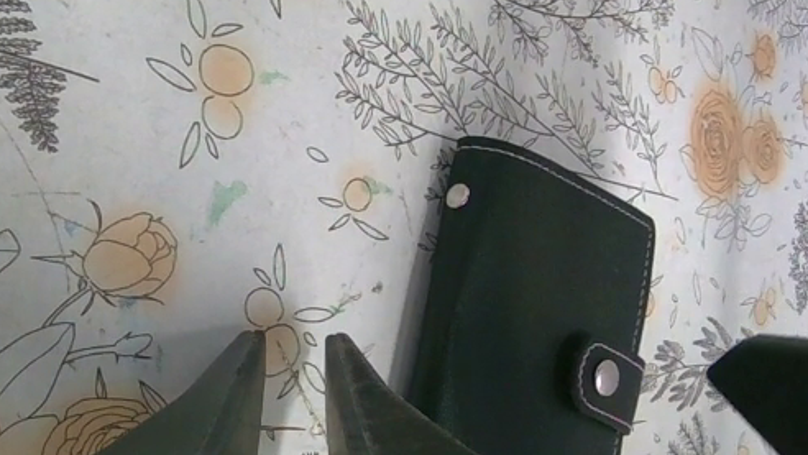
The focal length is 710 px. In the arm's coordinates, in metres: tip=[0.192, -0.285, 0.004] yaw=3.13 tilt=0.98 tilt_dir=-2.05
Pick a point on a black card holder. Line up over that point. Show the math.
Black card holder: pixel (529, 367)
Where the gripper would land: (275, 342)
Error right in the picture ≈ 0.067 m
Error up in the picture ≈ -0.010 m
Picture right, in the arm's axes = (cos(yaw), sin(yaw)) = (cos(3.13), sin(3.13)) = (-1.000, 0.012)
Picture up, in the arm's axes = (-sin(yaw), cos(yaw)) = (-0.012, -1.000)
Move = error right × picture right + error up × picture up = 0.067 × (-1.000, 0.012) + (-0.010) × (-0.012, -1.000) = (-0.067, 0.011) m
Goal = tip + move = (0.192, -0.285) + (-0.067, 0.011) = (0.125, -0.274) m
Distance to move = √((-0.067)² + 0.011²) = 0.068 m
Lined up already (within 0.02 m)? 0.068 ≥ 0.02, so no
